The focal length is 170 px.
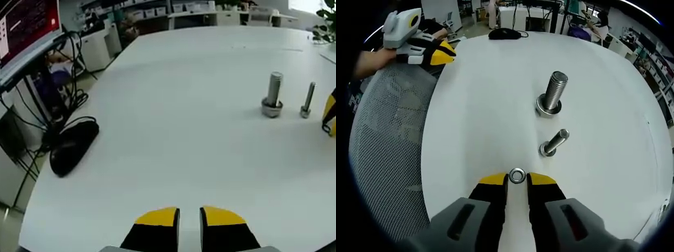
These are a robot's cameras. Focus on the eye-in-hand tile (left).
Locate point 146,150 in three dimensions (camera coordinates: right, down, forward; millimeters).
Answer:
(-31, 33, 236)

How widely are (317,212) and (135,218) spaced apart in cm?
19.6

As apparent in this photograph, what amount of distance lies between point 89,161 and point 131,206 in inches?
4.29

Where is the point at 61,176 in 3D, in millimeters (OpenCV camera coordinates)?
(-173, 77, 229)

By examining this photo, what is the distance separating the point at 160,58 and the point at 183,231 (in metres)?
0.511

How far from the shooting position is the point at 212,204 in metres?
0.158

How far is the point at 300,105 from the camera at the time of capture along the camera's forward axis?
240 mm

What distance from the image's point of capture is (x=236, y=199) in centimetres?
15.5

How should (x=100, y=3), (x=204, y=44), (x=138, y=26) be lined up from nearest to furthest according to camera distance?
(x=204, y=44)
(x=100, y=3)
(x=138, y=26)

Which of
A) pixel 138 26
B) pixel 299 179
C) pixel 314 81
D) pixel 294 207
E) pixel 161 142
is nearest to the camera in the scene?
pixel 294 207

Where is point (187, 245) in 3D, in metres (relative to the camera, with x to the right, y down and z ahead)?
(0.015, 0.109, 0.131)

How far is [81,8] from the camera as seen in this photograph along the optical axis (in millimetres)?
3877

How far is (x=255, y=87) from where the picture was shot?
0.304 m

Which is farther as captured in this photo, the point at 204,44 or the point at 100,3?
the point at 100,3

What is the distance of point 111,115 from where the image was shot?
0.324 m

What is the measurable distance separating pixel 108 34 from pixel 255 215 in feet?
13.688

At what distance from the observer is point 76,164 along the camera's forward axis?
0.791 ft

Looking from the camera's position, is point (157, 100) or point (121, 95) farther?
point (121, 95)

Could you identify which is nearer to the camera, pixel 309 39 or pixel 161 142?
pixel 161 142

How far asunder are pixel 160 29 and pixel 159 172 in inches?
190.80

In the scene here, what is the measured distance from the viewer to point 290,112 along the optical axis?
233 millimetres

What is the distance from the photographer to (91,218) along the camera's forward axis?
0.169 m

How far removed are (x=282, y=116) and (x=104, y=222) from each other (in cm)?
28.9
